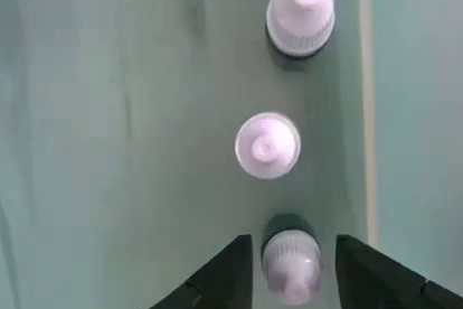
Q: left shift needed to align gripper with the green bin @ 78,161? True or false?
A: true
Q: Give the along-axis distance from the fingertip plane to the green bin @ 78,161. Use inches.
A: around 1.3 in
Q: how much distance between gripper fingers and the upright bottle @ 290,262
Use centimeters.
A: around 1.5 cm
